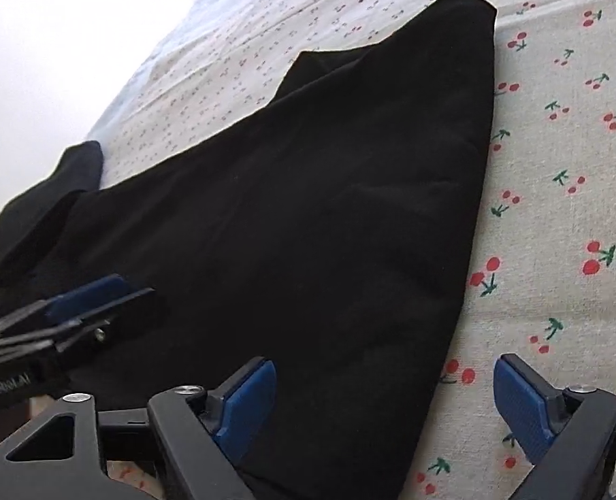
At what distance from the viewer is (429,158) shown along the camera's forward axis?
0.235 meters

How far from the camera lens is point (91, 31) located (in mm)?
1640

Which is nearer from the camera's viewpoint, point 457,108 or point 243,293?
point 457,108

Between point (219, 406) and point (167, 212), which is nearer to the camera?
point (219, 406)

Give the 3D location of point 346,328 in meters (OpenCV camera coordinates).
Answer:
(0.016, 0.033, 0.216)

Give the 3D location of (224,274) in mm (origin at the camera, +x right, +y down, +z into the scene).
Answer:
(-50, 15, 301)

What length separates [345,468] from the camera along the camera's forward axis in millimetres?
176

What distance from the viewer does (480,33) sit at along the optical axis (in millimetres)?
248

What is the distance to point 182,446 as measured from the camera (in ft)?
0.245

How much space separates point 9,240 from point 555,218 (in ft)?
2.508

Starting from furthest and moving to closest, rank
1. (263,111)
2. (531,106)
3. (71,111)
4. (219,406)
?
(71,111)
(263,111)
(531,106)
(219,406)

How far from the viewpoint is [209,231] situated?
0.342 m

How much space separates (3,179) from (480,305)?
1.595 meters

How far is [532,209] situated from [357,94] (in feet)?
0.531

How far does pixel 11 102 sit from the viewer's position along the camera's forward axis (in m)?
1.400

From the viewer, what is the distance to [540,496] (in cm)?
5.7

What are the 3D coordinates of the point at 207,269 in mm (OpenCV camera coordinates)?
(-63, 12, 316)

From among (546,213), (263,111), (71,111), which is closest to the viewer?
(546,213)

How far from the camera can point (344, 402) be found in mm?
194

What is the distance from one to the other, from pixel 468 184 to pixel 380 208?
0.155 feet

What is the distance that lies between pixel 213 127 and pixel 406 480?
1.378 ft

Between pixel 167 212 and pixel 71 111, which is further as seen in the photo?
pixel 71 111

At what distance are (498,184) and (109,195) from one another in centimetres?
40.5
